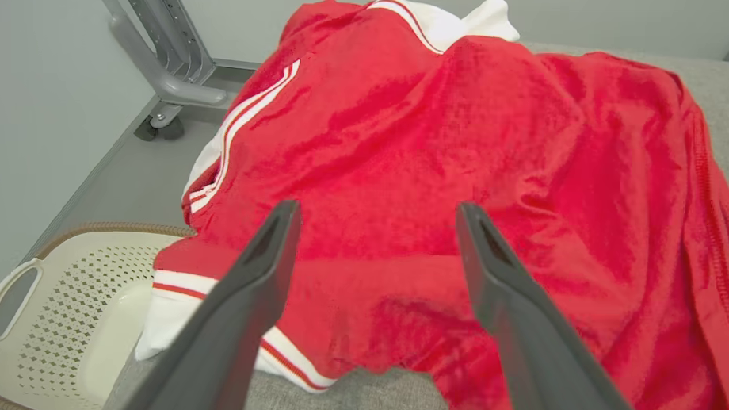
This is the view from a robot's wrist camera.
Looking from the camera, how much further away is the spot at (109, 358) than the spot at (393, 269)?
about 13.8 inches

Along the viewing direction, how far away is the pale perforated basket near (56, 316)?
about 19.7 inches

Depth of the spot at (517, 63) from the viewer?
about 9.7 inches

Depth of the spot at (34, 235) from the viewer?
about 24.2 inches

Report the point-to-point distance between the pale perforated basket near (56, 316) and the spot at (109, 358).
about 3.4 inches

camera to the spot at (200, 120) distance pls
about 35.3 inches

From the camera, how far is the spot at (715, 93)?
about 10.5 inches

